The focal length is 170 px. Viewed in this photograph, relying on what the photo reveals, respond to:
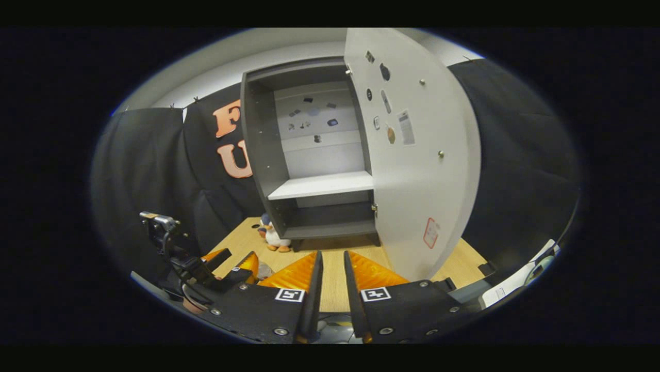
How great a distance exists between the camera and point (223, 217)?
0.93 m

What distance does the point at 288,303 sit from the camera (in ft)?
0.20

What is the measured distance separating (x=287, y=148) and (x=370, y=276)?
0.63 meters

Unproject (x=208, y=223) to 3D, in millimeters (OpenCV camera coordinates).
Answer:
(-858, 269, 899)

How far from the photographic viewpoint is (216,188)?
2.843ft

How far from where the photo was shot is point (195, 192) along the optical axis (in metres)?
0.81

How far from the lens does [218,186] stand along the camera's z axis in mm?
868

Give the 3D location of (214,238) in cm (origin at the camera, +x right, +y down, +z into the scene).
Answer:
(-85.5, 40.3, 94.3)

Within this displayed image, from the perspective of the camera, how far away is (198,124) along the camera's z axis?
707 millimetres

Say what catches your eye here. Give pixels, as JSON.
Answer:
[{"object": "door", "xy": [417, 170]}, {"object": "cabinet", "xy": [314, 154]}]

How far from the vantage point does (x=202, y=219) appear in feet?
2.87

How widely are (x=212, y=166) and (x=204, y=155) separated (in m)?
0.10

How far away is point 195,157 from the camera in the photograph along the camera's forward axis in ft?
2.49
